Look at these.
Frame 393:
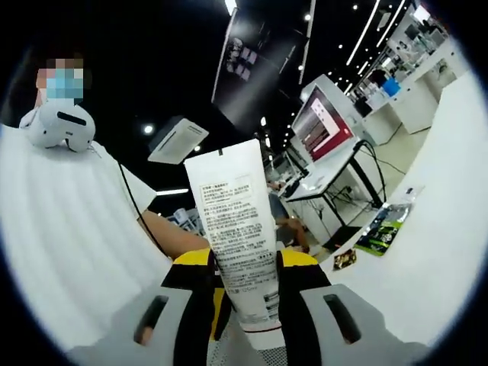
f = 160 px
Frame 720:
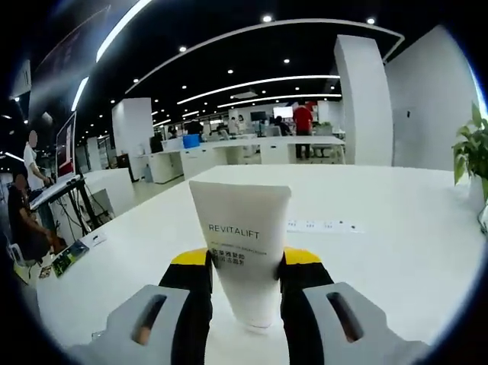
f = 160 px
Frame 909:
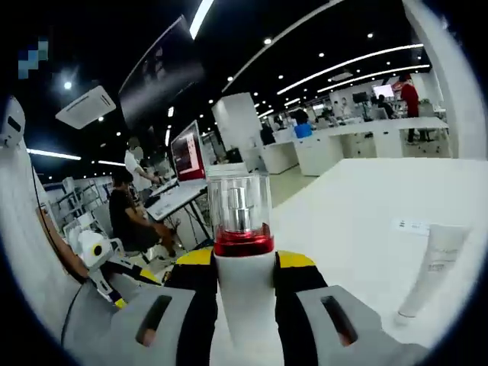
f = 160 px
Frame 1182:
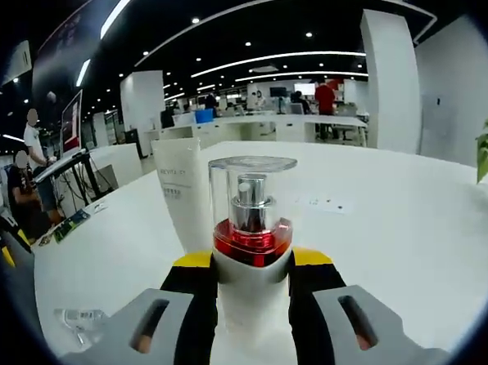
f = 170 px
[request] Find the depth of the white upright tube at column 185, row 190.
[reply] Around 0.14 metres.
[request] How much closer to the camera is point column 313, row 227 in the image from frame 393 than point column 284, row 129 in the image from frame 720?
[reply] 2.36 metres.
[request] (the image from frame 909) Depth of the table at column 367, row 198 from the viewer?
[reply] Around 0.44 metres.
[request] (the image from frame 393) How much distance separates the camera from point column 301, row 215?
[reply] Around 1.77 metres.
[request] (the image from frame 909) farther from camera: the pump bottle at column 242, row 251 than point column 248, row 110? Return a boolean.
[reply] False
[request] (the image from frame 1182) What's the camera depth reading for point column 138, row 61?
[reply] Around 3.03 metres.
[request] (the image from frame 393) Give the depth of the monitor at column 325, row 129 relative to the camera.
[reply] Around 0.55 metres.
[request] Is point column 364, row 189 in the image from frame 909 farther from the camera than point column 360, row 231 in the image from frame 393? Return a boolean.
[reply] True
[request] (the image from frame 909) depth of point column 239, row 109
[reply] Around 4.53 metres.
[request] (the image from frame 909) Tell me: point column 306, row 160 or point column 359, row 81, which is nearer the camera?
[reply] Point column 306, row 160.
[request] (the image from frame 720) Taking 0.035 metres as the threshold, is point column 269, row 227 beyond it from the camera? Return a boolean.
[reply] True
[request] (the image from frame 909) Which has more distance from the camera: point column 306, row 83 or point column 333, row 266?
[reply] Point column 306, row 83.
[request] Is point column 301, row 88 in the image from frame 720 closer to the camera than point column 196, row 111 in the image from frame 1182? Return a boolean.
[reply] False
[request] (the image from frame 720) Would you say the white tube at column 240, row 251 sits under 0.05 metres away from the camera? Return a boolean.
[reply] False
